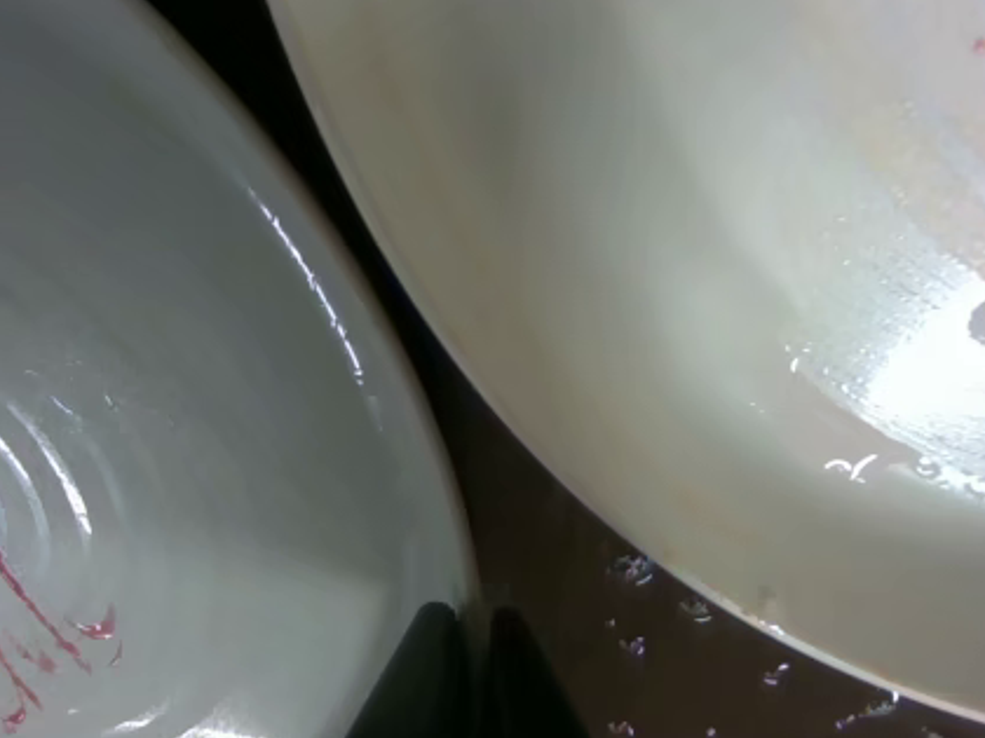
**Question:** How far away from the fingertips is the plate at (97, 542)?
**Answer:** About 6.1 cm

